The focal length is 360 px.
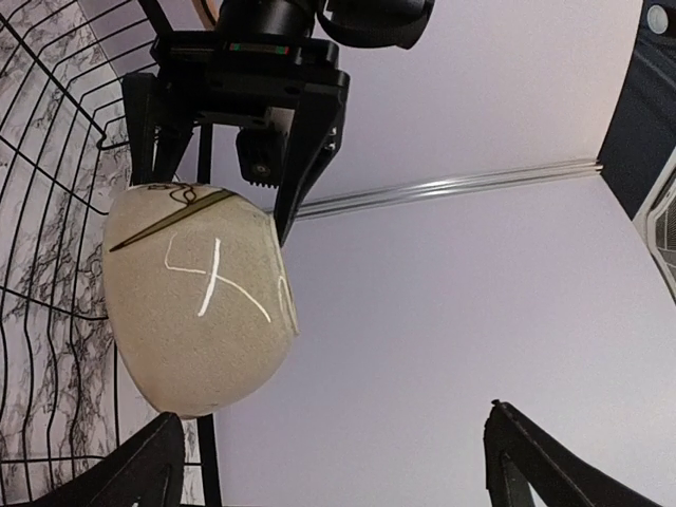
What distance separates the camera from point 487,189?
763mm

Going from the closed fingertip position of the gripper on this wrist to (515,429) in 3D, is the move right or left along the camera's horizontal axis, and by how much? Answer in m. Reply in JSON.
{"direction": "right", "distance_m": 0.046}

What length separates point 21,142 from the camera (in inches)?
9.76

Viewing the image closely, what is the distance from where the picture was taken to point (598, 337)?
20.88 inches

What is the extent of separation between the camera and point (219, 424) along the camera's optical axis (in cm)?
56.5

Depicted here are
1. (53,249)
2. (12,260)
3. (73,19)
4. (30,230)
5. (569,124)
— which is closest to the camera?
(12,260)

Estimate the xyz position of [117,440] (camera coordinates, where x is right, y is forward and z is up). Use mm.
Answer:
(-232, 316, -209)

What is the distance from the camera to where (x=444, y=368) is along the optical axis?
56.6 cm

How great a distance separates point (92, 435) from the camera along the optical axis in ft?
0.924

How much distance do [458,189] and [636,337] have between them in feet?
1.628

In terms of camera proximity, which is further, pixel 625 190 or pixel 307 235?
pixel 625 190

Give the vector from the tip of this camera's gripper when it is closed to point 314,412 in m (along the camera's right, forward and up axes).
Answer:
(-0.026, 0.466, -0.214)

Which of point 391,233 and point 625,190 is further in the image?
point 625,190

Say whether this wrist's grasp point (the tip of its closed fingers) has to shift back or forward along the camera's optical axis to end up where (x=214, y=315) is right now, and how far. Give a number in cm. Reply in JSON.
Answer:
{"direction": "forward", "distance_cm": 2.9}

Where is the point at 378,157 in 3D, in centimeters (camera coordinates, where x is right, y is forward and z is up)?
(10.0, 71.5, 18.7)

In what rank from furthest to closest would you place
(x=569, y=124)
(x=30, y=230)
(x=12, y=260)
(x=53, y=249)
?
(x=569, y=124) → (x=53, y=249) → (x=30, y=230) → (x=12, y=260)

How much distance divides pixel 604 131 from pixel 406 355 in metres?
0.704

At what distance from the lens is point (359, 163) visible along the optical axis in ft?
2.376

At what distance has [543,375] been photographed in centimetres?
52.1

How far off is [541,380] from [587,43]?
62.3 cm

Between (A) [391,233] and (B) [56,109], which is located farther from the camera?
(A) [391,233]

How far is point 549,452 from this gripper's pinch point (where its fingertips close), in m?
0.058

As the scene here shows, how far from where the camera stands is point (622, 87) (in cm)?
56.4

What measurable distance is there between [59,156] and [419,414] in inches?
23.89

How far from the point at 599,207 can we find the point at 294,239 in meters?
0.714

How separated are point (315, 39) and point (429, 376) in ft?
1.770

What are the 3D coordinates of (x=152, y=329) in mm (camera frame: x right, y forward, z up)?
(-61, 114, -27)
